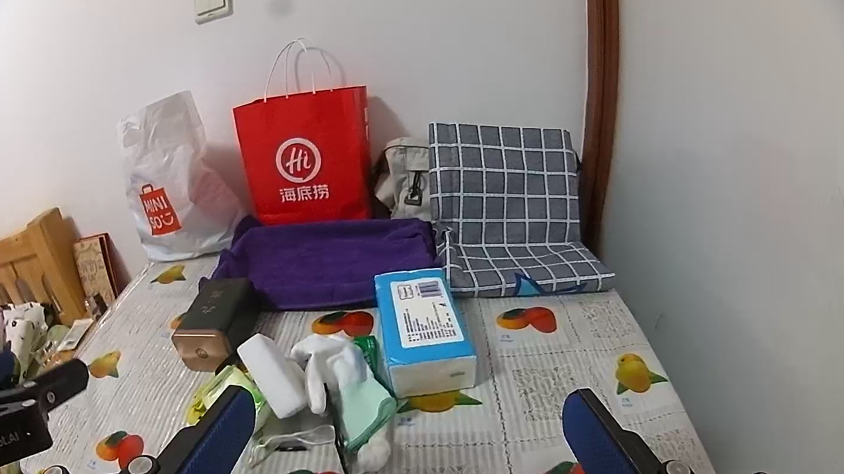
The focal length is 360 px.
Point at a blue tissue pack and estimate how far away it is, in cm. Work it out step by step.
Pixel: (429, 353)
Edge pixels: (382, 337), (464, 325)
Size in pixels = √((464 - 382)² + (337 - 325)²) = 83 px
Real size ≈ 8.8 cm
Depth = focal length · real size / size in pixels = 360 · 8.8 / 83 = 38.2 cm
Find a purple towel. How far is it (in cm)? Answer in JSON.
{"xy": [311, 265], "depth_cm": 59.6}
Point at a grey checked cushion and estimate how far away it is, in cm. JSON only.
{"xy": [505, 186], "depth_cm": 59.0}
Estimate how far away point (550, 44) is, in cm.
60.0
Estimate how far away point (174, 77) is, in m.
0.58
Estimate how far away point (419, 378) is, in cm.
36.2
